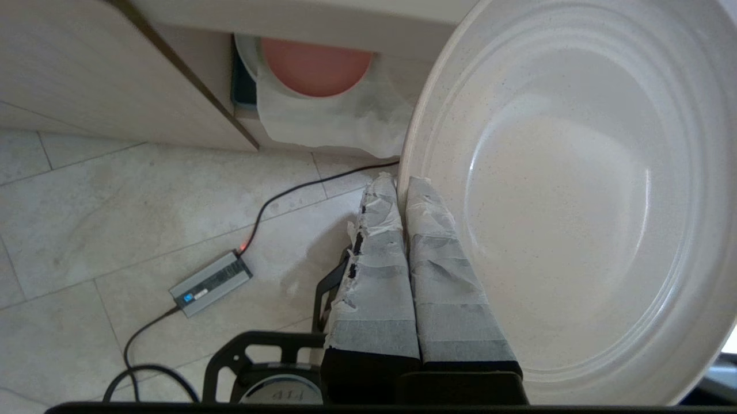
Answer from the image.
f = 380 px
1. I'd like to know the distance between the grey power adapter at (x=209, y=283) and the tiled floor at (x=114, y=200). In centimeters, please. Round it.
~38 cm
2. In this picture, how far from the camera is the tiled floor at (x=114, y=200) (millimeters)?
~1108 mm
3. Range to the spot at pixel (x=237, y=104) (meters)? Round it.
~0.69 m
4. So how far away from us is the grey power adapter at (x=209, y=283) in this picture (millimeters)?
~1112 mm
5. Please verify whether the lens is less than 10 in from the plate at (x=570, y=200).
yes
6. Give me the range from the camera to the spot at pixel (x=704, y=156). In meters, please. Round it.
~0.19 m
